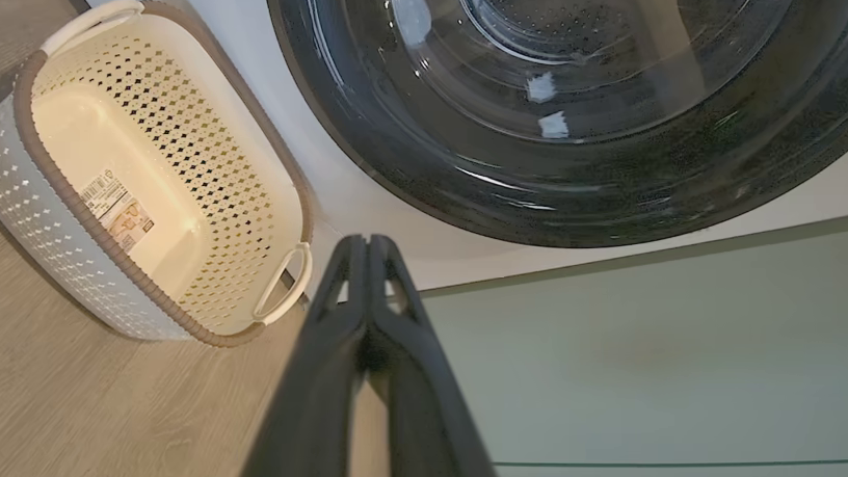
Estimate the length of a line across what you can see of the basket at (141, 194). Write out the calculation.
Physical span ≈ 25.0 cm
Opposite edges: (46, 269), (258, 104)
Apparent span = √((258 - 46)² + (269 - 104)²) = 269 px
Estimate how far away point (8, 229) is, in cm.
42.4
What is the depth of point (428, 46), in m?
0.464
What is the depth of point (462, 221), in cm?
50.1
